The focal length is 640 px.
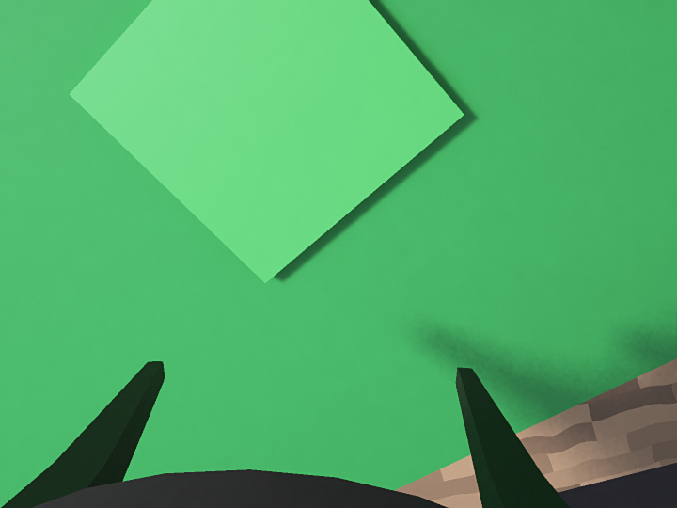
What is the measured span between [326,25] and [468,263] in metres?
0.086

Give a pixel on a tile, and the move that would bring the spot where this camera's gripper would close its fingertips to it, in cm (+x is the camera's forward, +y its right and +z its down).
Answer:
[266, 113], offset (4.6, -1.5, -6.6)

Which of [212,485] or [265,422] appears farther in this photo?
[265,422]

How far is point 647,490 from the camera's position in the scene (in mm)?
1328

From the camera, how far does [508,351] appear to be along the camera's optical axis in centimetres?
21.7

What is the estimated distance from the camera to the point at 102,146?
197 mm

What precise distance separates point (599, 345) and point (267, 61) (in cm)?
14.2

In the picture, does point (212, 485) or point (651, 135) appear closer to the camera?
point (212, 485)

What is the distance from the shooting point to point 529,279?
20.6 cm

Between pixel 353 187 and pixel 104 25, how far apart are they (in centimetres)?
8.5

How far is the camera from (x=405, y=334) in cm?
21.7

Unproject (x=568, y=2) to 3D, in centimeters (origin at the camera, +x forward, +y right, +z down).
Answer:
(17.3, 6.3, -6.9)

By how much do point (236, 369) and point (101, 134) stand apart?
9.1 centimetres

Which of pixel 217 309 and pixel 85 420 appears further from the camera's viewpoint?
pixel 85 420

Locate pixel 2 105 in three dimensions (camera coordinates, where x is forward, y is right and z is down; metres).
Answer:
(0.193, -0.102, -0.045)

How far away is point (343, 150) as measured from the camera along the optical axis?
0.613ft

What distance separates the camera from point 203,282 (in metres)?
0.213

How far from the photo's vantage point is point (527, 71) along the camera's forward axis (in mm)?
181
